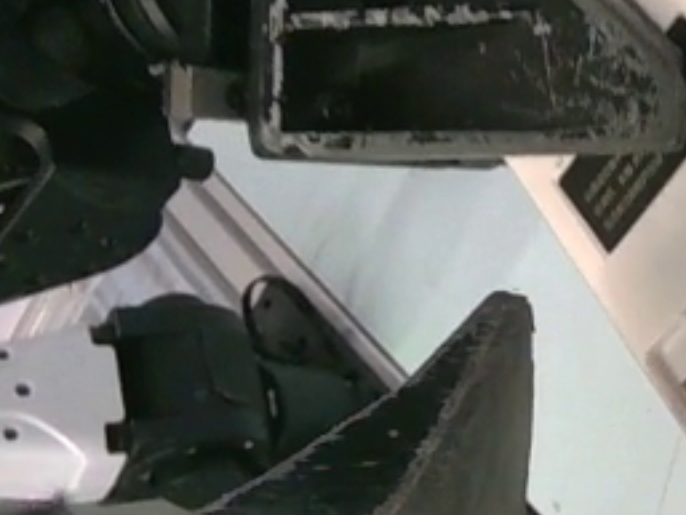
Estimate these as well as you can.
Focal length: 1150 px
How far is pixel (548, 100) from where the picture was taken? 18 cm or so.
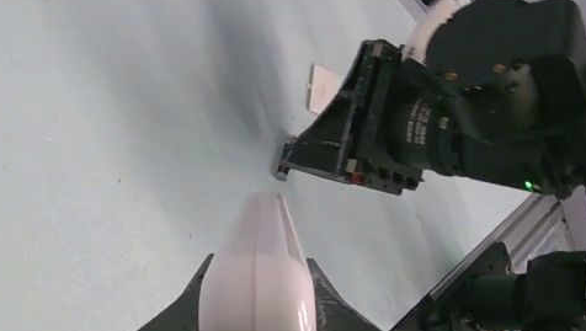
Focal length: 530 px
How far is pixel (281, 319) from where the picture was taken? 8 cm or so.
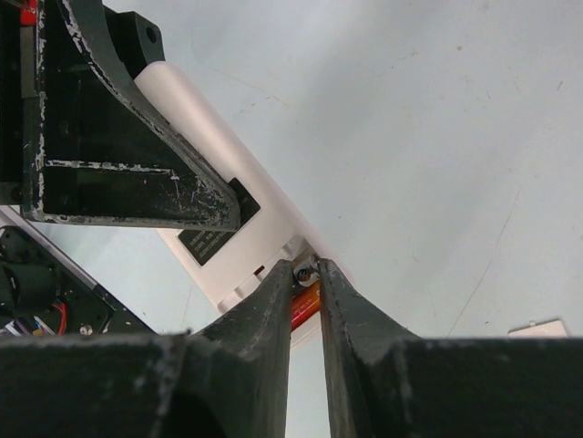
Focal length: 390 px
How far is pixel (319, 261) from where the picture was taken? 15 cm or so.
